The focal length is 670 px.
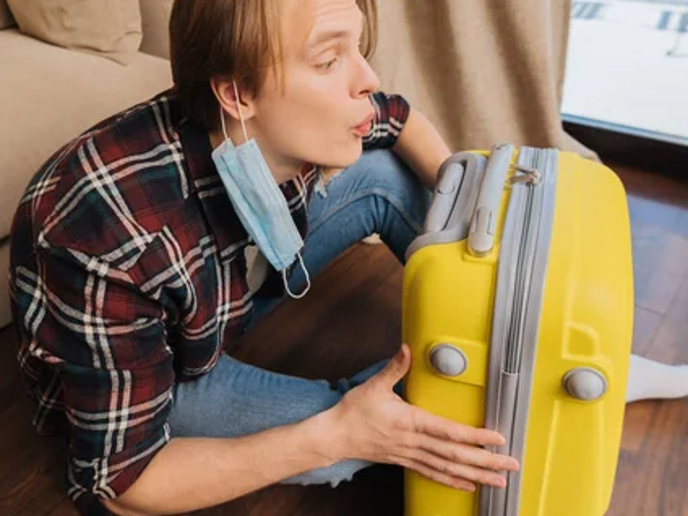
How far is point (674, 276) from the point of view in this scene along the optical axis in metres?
1.39

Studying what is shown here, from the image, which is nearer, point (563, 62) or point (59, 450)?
point (59, 450)

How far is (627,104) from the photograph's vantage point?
194cm

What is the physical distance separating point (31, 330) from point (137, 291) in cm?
15

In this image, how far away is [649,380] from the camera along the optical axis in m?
1.09

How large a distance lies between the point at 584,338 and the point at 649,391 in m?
0.57

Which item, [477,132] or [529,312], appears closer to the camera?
[529,312]

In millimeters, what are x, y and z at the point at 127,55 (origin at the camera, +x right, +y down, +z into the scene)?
(-481, -449, 1462)

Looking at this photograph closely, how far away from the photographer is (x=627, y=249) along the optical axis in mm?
717

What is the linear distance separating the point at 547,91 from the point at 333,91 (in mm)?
952

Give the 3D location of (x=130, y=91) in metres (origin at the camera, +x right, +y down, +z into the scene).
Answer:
(-0.45, -0.35, 1.38)

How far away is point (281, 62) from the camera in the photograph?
26.5 inches

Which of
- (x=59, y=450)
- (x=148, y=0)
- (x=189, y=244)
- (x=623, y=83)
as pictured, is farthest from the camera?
(x=623, y=83)

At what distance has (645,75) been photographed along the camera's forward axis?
205 centimetres

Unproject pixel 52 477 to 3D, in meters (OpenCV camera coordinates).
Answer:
(-0.46, 0.34, 1.05)

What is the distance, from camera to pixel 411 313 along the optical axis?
689mm

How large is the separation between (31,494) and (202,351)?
45 cm

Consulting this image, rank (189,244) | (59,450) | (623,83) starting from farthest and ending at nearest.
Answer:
(623,83) → (59,450) → (189,244)

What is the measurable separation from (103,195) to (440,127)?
107 centimetres

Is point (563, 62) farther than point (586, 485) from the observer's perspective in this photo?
Yes

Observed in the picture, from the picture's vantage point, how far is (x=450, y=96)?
156 cm

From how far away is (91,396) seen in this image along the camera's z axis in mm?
696

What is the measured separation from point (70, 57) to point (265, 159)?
2.93 ft
